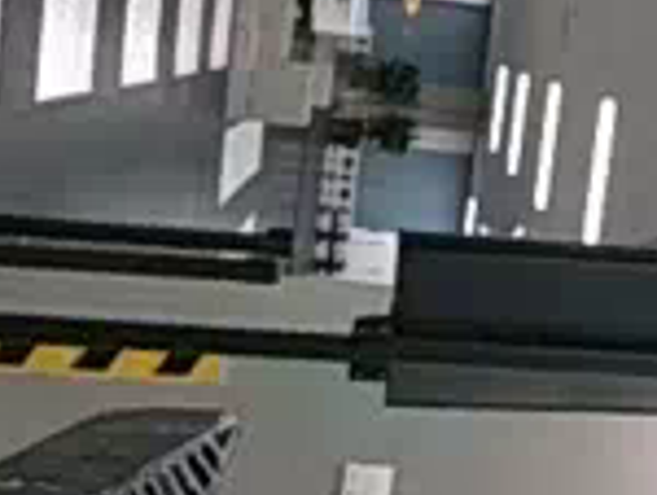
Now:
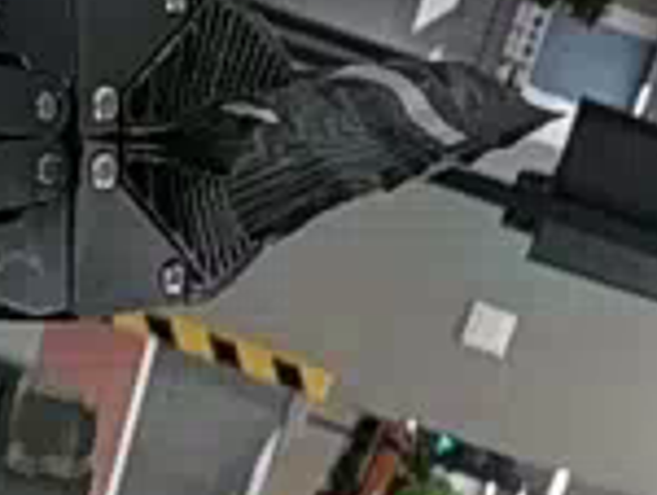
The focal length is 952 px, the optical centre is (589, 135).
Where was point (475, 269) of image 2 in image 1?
[336, 432]
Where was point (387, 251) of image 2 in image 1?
[239, 440]
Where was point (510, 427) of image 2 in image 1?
out of view
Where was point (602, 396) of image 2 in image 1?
out of view
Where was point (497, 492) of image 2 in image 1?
out of view
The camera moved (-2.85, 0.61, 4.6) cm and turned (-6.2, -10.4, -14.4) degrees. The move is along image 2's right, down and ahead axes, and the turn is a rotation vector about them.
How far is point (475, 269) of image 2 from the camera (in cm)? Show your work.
Same point in image 1: (336, 432)
Lens distortion: small
Without the rotation = (336, 432) rotated by (6.2, 10.4, 14.4) degrees = (468, 268)
Parallax in x = 468 - 475 = -7 px, too small to triangulate
Estimated depth ≈ 246.1 cm
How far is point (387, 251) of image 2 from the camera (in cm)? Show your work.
Same point in image 1: (239, 440)
Lens distortion: small
Without the rotation = (239, 440) rotated by (6.2, 10.4, 14.4) degrees = (382, 250)
Parallax in x = 382 - 387 = -5 px, too small to triangulate
Estimated depth ≈ 245.8 cm
